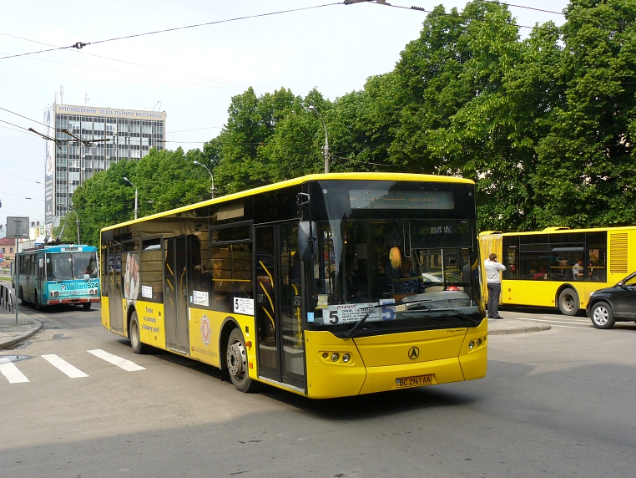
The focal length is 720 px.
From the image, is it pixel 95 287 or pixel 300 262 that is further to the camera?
pixel 95 287

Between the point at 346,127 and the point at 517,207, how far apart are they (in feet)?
46.3

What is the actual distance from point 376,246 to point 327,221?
25.0 inches

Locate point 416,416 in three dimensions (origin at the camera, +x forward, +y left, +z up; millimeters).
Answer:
(8061, -1101, -1991)

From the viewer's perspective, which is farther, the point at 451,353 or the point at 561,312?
the point at 561,312

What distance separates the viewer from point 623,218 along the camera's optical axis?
27.8 meters

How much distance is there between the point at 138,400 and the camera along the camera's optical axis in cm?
965

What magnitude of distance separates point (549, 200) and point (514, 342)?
55.1 feet

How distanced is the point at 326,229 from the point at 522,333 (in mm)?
10844

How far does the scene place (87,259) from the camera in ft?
101

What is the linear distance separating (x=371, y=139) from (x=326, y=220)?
111 ft

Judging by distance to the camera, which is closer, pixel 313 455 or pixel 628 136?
pixel 313 455

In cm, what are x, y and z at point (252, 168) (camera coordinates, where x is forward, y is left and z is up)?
(5615, 512, 551)

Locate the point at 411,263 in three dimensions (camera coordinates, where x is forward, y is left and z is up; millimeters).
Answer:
(8102, -1051, -278)

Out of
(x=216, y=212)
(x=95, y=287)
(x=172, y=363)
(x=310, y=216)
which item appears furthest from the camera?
(x=95, y=287)

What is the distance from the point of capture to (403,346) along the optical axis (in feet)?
26.3

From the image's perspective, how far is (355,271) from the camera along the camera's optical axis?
7865 millimetres

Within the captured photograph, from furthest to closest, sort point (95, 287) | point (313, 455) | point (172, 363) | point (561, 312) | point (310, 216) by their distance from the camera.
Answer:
1. point (95, 287)
2. point (561, 312)
3. point (172, 363)
4. point (310, 216)
5. point (313, 455)

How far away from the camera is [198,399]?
375 inches

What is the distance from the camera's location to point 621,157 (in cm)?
2839

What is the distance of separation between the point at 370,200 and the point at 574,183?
23271 millimetres

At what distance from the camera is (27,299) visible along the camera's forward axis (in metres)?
35.2

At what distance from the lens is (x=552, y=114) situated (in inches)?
1181
